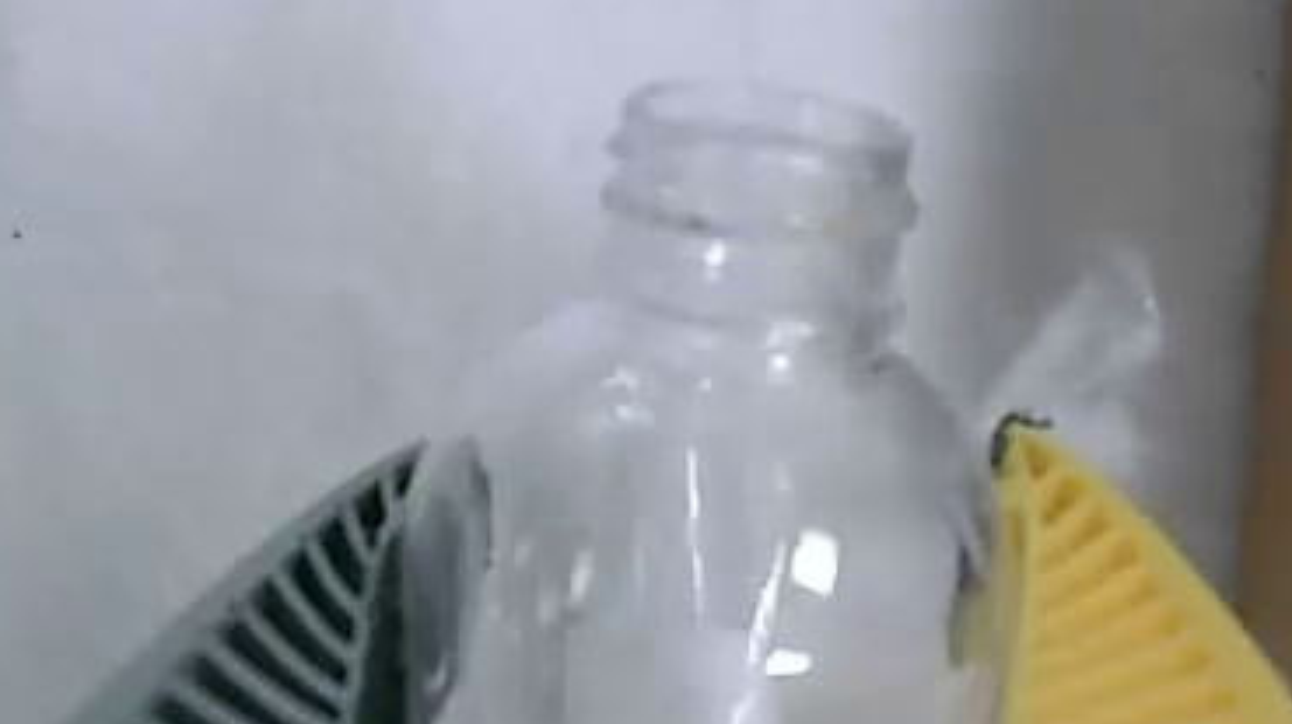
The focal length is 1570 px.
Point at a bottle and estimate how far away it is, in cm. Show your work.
Pixel: (596, 613)
Edge pixels: (407, 578), (981, 586)
Apparent size = √((981 - 407)² + (586 - 578)²) = 574 px
Actual size ≈ 4.1 cm
Depth = focal length · actual size / apparent size = 1570 · 4.1 / 574 = 11.2 cm
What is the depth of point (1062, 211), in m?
0.21
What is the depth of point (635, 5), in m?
0.22
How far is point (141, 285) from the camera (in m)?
0.21
